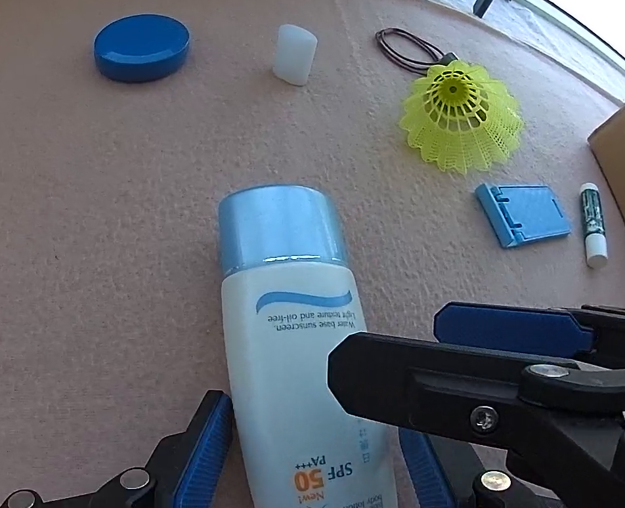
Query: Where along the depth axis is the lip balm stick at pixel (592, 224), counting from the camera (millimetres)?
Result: About 223 millimetres.
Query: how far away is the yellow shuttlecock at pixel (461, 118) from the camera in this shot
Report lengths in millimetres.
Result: About 190 millimetres.
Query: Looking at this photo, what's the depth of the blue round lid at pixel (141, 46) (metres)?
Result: About 0.157 metres.
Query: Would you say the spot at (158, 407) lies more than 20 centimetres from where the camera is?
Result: No.
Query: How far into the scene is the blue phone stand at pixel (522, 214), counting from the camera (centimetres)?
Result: About 20.5 centimetres.
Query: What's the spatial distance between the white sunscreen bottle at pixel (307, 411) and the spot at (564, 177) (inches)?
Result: About 10.4 inches.
